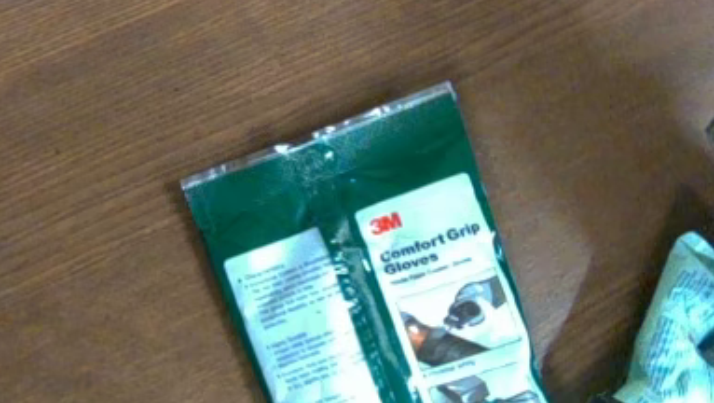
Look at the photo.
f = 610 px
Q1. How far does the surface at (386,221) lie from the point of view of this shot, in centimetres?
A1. approximately 30.7cm

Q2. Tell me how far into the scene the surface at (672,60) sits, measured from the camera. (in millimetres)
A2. approximately 363mm

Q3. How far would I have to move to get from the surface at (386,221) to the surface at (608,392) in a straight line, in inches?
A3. approximately 6.2in

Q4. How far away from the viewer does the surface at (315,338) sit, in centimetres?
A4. approximately 30.1cm

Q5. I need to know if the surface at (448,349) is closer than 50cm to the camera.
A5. yes

